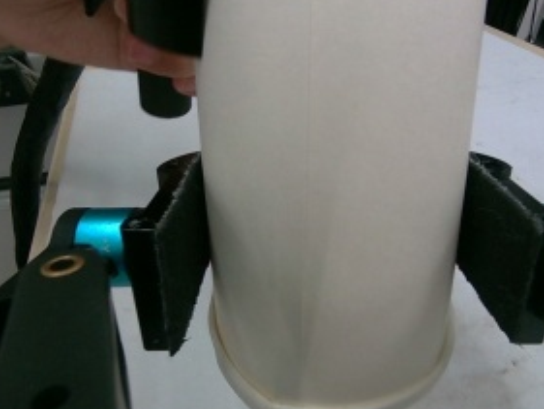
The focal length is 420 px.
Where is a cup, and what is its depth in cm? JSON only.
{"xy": [326, 167], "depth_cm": 7.3}
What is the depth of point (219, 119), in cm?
7.9
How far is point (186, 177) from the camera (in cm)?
9.2
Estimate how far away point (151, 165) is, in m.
0.310
